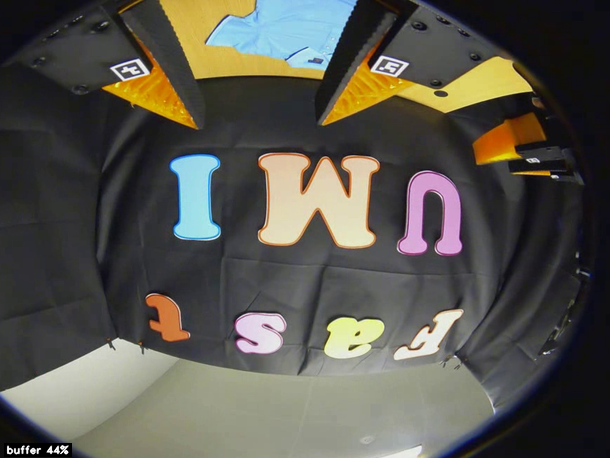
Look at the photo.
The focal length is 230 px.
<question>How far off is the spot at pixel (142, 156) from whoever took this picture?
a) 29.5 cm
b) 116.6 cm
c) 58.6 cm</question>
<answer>c</answer>
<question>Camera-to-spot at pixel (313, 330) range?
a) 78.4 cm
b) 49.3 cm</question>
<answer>a</answer>
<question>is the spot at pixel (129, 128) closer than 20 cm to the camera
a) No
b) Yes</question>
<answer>a</answer>
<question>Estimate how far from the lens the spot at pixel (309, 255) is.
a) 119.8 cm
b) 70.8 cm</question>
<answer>b</answer>
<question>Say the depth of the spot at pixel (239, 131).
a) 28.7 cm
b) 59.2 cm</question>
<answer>b</answer>
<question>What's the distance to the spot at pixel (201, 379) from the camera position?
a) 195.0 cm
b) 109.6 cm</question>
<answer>a</answer>
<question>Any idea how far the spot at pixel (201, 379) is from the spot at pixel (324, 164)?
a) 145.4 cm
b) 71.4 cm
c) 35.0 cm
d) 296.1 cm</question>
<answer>d</answer>
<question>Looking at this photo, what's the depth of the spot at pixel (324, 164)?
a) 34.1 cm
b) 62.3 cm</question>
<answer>b</answer>
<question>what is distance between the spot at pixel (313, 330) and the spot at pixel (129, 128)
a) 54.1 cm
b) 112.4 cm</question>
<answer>b</answer>
